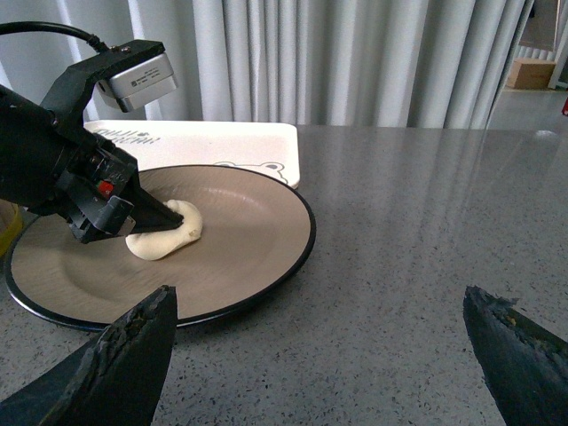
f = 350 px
<question>How far away from the viewer does the point at 367,43 sit in mm? Roughly is fine. Tell me briefly.</question>
<answer>It's 646mm away.</answer>
<question>How far away from the viewer does the point at 31,184 sit in mm? Roughly is fine. Tell me briefly.</question>
<answer>It's 215mm away.</answer>
<question>How far away from the viewer does the point at 549,201 sit in mm? Roughly is fine. Tell me briefly.</question>
<answer>It's 432mm away.</answer>
<question>How far away from the viewer does the point at 227,81 sit in mm? Roughly is fine. Tell me briefly.</question>
<answer>It's 664mm away.</answer>
<question>How far away from the viewer does the point at 268,281 sit in mm? Roughly is fine. Tell me briefly.</question>
<answer>It's 227mm away.</answer>
<question>How far away from the viewer does the point at 78,224 sit in mm? Roughly is fine. Tell me briefly.</question>
<answer>It's 236mm away.</answer>
